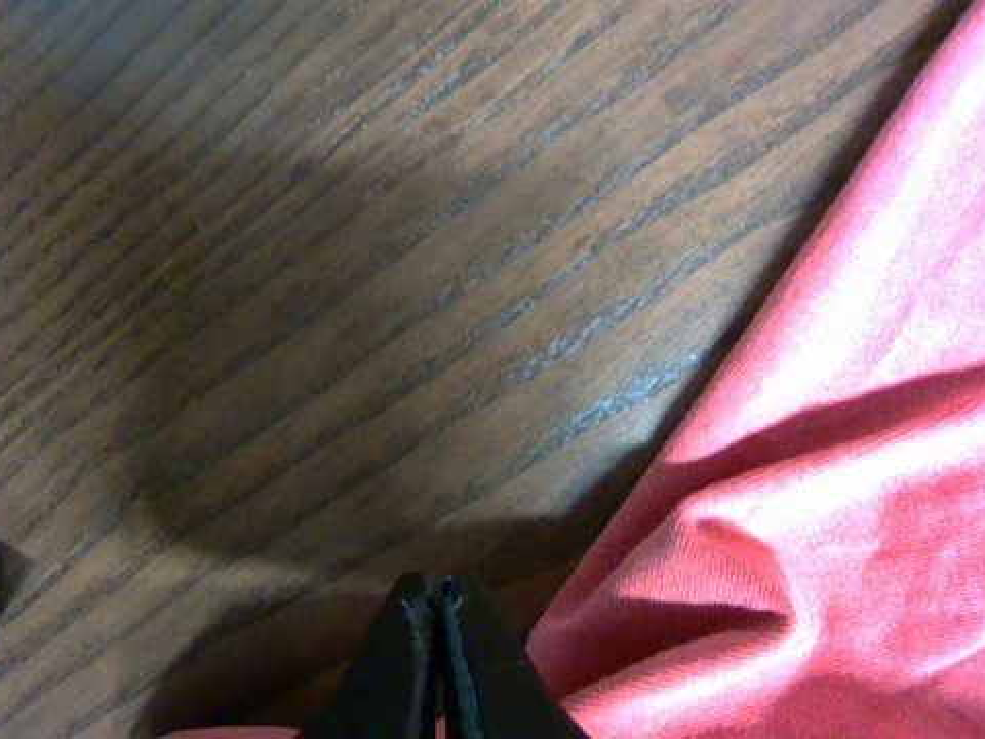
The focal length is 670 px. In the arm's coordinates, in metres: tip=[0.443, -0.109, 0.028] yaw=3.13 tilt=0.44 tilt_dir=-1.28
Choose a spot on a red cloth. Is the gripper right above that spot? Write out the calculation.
Red cloth: pixel (830, 588)
Going straight down, the gripper lands at: (461, 535)
Gap right in the image ≈ 0.067 m
Gap up in the image ≈ -0.005 m
Image right, in the arm's axes = (cos(yaw), sin(yaw)) = (cos(3.13), sin(3.13)) = (-1.000, 0.012)
Image up, in the arm's axes = (-sin(yaw), cos(yaw)) = (-0.012, -1.000)
Move = gap right × image right + gap up × image up = 0.067 × (-1.000, 0.012) + (-0.005) × (-0.012, -1.000) = (-0.067, 0.006) m
Goal = tip + move = (0.443, -0.109) + (-0.067, 0.006) = (0.376, -0.103) m
Length of the move = √((-0.067)² + 0.006²) = 0.067 m
Lined up (within 0.02 m)? 0.067 ≥ 0.02, so no
